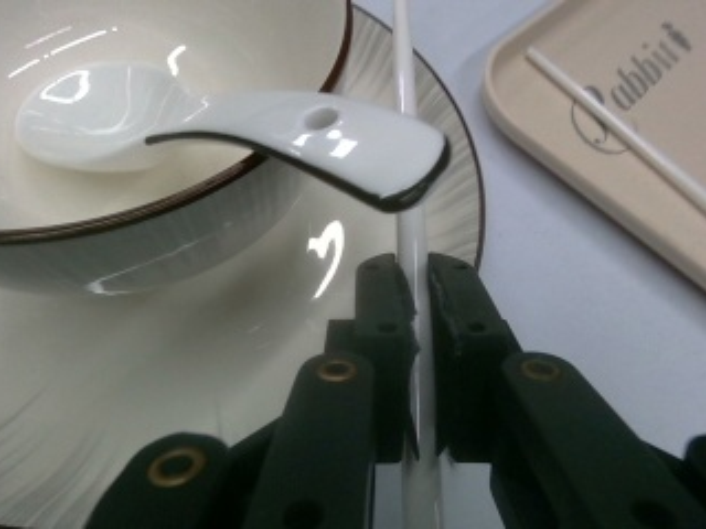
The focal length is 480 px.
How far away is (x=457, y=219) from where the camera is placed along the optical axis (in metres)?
0.140

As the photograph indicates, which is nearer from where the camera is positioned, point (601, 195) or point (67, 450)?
point (67, 450)

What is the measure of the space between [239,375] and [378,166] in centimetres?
8.7

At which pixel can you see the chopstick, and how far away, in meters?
[409,236], 0.130 meters

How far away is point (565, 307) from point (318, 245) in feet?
0.284

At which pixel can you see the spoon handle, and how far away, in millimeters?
(340, 137), 75 millimeters

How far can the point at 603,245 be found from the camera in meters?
0.174

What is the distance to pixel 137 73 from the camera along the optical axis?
0.139 metres

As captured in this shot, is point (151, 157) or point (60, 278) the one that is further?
point (151, 157)

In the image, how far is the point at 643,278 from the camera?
0.555 ft

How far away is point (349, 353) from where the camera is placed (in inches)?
2.87

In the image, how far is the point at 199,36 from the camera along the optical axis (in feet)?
0.457

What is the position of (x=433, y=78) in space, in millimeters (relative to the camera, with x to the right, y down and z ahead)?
(27, -63, 160)

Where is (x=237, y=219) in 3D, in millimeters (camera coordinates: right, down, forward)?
(-23, -9, 97)

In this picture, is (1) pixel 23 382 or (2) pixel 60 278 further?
(1) pixel 23 382

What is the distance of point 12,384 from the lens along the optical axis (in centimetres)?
12.6

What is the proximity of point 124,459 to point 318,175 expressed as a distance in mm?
93

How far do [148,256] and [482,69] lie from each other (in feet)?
0.559

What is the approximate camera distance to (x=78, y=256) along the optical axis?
8.3 cm
